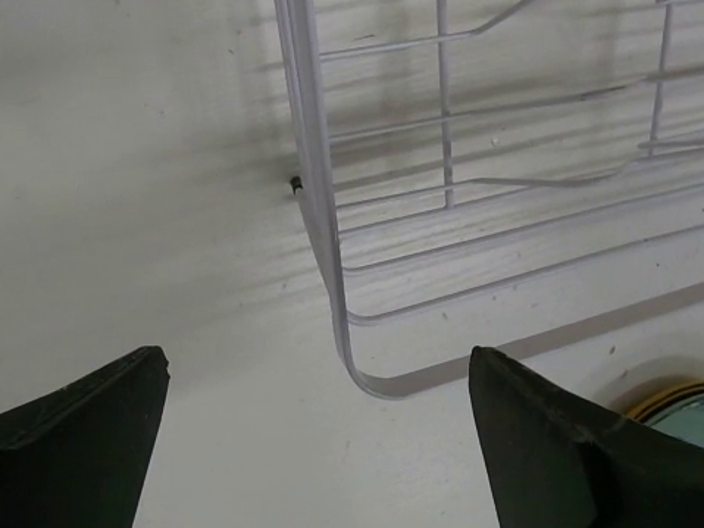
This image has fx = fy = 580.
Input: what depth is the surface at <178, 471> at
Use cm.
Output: about 29.3 cm
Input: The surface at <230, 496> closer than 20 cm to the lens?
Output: no
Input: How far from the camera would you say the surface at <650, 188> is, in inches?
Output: about 12.8 in
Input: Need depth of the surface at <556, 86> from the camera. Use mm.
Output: about 282 mm
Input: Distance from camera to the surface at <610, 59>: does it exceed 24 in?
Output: no
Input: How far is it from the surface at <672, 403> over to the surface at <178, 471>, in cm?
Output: about 31.5 cm
